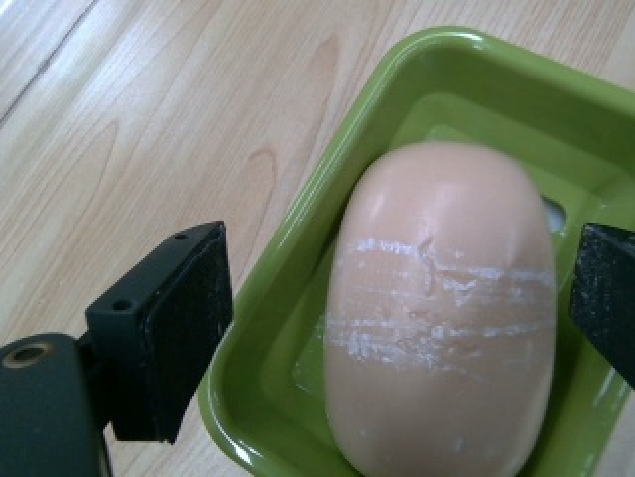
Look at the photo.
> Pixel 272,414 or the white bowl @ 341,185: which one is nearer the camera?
I can't answer that: there isn't a white bowl in the photo.
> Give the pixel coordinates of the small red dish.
I don't see the small red dish anywhere in the frame.
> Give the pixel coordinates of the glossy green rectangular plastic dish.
632,128
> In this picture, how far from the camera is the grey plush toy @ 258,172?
The camera can't see the grey plush toy from here.
